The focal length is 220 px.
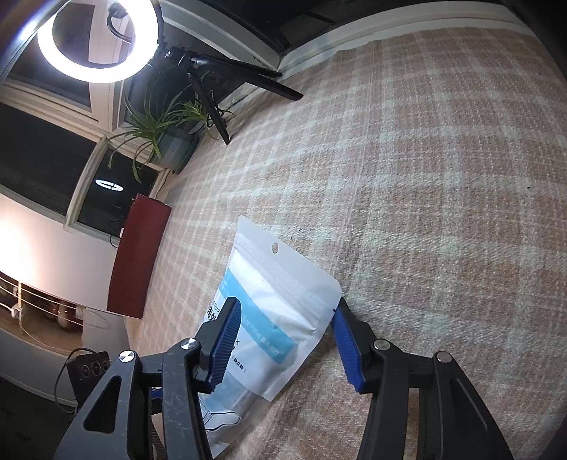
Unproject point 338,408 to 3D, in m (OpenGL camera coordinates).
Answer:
(0.032, -0.096, -0.100)

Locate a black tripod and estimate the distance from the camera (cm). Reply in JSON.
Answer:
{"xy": [213, 106], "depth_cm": 29.2}

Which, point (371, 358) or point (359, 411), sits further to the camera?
point (359, 411)

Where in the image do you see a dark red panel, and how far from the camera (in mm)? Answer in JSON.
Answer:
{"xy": [138, 255], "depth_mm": 459}

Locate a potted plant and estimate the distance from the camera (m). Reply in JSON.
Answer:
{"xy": [167, 138], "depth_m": 0.506}

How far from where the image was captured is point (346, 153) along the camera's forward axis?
6.26 inches

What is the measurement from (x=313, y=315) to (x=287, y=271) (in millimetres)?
34

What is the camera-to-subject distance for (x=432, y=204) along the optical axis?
10.2 centimetres

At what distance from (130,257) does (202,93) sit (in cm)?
40.7

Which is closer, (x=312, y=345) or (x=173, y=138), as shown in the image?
(x=312, y=345)

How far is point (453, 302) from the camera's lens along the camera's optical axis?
0.08m

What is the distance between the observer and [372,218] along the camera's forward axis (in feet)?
0.42

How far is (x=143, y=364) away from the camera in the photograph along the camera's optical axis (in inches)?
2.53

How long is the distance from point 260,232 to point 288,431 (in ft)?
0.51

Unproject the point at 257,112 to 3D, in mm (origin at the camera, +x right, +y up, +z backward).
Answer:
(-46, 228, -323)

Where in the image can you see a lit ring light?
(96, 39)

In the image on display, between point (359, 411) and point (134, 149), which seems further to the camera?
point (134, 149)

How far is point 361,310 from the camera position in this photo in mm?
115

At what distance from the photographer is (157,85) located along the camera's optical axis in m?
0.40

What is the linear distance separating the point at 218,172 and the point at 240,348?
0.948ft

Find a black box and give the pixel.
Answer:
[89, 372]

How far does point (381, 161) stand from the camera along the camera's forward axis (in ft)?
0.44
